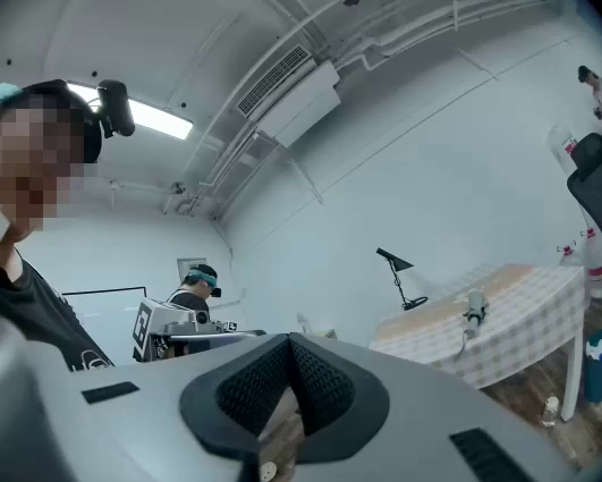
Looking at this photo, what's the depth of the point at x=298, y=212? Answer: 182.1 cm, roughly.
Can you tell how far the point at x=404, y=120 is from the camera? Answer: Somewhere near 130.4 cm.
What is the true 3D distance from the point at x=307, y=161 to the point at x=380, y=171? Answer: About 77.5 cm, straight-line.
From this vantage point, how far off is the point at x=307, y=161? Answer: Close to 179.5 cm.
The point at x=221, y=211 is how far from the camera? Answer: The point at x=221, y=211 sits about 235.1 cm away.
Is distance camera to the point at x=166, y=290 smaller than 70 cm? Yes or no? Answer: No
